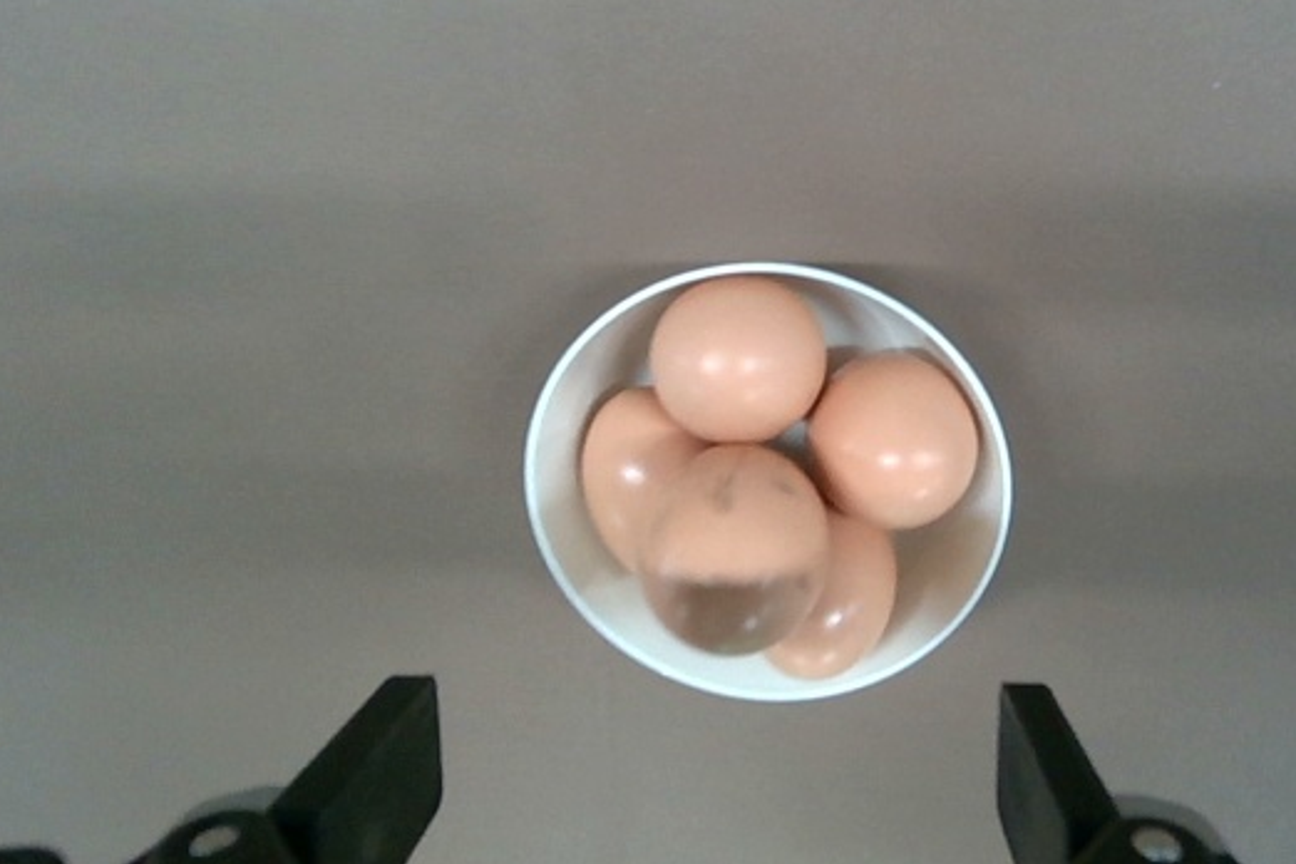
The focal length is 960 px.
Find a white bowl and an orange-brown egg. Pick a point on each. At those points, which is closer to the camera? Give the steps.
White bowl: pixel (952, 554), depth ~ 24.9 cm
Orange-brown egg: pixel (892, 430), depth ~ 22.5 cm
Comparison: 22.5 < 24.9
Closer to the camera: orange-brown egg
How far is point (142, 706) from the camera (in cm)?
32.6
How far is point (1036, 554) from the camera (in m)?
0.286
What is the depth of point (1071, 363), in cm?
26.6
